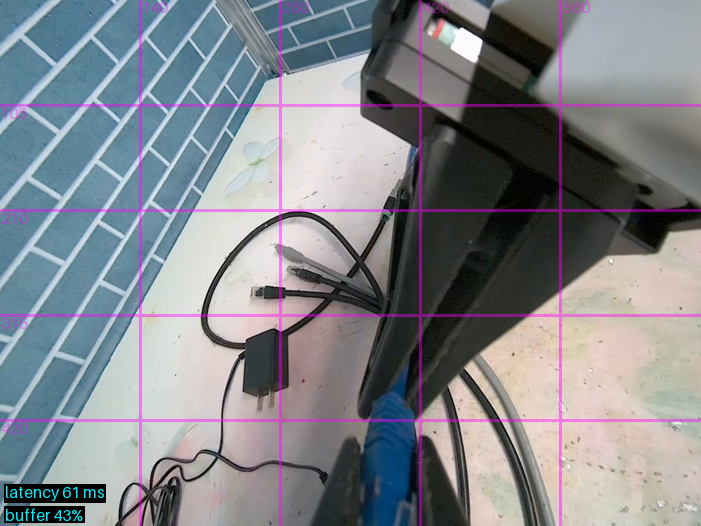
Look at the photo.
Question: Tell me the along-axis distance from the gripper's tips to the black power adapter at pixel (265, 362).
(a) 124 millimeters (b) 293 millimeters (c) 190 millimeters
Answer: c

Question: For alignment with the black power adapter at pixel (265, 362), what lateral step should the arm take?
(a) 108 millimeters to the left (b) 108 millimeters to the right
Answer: a

